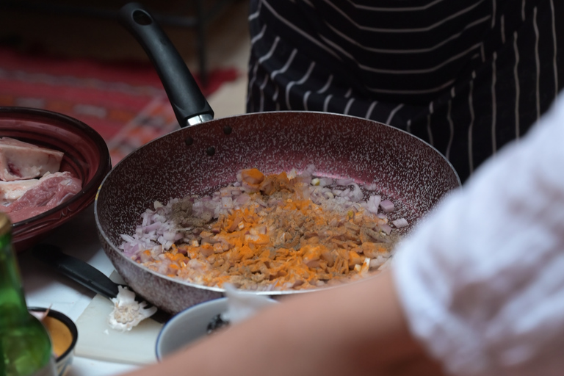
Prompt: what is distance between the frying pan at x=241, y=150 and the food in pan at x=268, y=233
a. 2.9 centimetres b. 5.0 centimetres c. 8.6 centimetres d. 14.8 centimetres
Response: d. 14.8 centimetres

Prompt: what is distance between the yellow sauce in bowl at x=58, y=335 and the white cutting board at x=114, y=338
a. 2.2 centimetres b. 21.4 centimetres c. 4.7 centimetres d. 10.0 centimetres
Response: c. 4.7 centimetres

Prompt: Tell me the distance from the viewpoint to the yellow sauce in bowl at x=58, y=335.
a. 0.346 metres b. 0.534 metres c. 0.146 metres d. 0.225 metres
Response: b. 0.534 metres

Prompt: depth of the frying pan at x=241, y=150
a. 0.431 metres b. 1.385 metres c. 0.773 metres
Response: c. 0.773 metres

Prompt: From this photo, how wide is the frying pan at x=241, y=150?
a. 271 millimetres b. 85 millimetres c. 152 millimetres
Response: a. 271 millimetres

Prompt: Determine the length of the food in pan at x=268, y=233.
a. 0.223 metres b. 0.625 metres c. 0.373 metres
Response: a. 0.223 metres

